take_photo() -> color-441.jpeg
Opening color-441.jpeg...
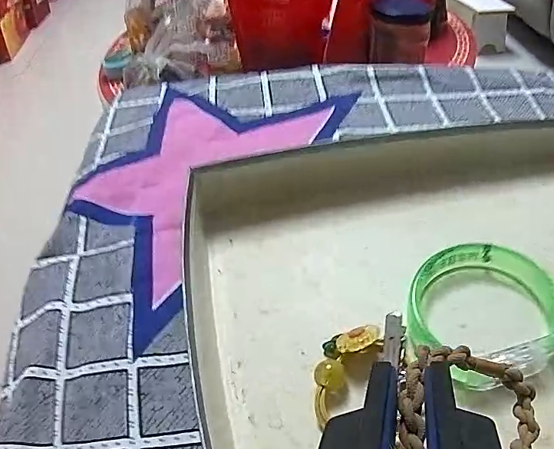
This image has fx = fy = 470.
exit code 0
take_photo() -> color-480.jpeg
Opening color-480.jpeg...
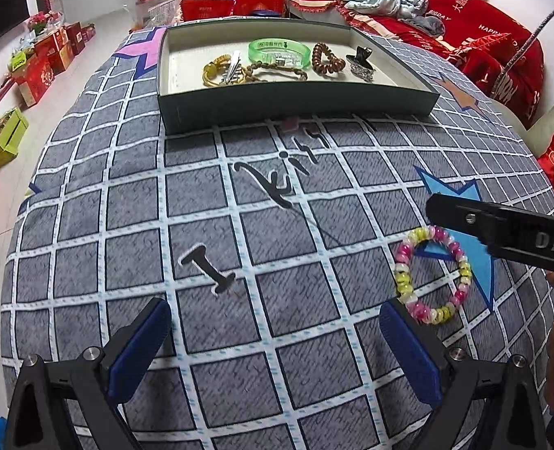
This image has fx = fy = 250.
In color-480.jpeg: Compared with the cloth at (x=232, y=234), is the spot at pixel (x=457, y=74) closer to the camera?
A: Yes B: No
B
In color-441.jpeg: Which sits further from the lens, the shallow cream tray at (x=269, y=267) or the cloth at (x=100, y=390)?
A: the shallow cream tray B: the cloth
A
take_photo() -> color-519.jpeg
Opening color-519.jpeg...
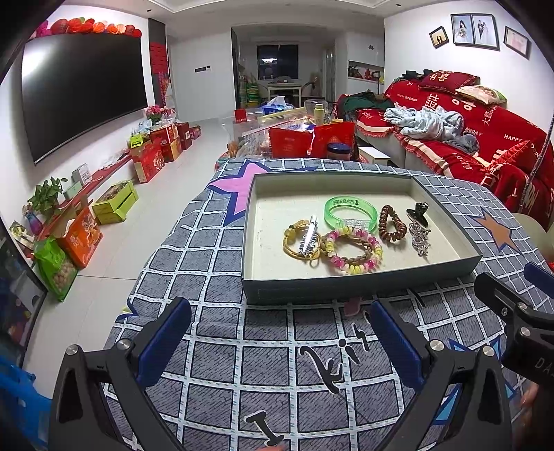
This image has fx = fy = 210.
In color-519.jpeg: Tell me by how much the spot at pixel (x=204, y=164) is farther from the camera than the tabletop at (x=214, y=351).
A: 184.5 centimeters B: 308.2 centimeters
A
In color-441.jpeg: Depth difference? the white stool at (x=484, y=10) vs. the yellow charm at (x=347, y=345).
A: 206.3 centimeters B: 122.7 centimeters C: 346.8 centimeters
B
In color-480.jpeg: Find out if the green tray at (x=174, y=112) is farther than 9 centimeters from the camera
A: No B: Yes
B
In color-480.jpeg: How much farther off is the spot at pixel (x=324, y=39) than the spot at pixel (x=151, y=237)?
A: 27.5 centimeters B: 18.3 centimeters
B
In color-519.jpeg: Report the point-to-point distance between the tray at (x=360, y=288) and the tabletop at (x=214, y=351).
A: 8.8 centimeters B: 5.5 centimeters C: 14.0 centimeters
C
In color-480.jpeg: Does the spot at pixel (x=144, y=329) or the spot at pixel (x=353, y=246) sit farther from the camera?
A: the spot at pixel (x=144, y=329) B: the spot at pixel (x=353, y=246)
B
